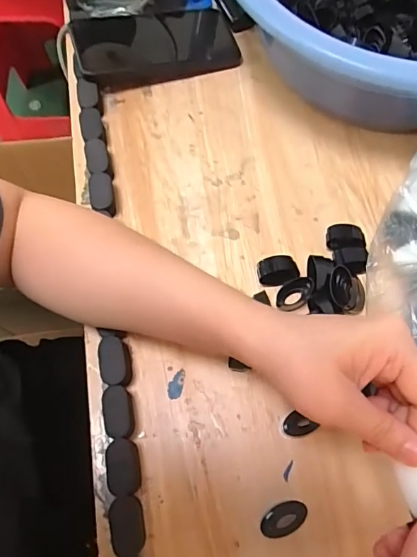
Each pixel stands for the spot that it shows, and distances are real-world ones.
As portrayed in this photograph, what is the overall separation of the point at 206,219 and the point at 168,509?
0.237 meters

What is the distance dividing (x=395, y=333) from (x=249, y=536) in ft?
0.592

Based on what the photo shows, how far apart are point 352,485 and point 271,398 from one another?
85 millimetres

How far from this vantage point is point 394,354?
202mm

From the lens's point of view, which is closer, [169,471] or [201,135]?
[169,471]

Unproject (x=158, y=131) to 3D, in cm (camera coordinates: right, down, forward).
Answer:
(-4.5, -14.2, 43.7)

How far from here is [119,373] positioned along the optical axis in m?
0.318

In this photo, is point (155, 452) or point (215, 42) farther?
point (215, 42)

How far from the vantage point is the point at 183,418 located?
317mm

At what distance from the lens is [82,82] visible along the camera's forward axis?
443 millimetres

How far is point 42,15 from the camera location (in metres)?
0.882

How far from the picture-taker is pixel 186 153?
1.388 ft

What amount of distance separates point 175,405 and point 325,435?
0.115 meters

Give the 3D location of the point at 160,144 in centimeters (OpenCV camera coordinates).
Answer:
(-4.2, -12.7, 43.1)

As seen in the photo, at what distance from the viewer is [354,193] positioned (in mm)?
401

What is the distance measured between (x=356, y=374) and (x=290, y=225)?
0.665 ft

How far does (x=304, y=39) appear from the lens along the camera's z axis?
0.331 metres

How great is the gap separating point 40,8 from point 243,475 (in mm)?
914

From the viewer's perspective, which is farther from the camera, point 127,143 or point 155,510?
point 127,143

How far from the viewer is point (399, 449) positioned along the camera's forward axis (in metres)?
0.203

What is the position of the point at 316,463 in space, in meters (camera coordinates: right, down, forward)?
(0.080, 0.137, 0.296)

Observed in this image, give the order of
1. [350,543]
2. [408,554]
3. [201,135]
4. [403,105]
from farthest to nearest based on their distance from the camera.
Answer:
[201,135], [403,105], [350,543], [408,554]

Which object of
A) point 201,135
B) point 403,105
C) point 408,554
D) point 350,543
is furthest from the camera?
point 201,135
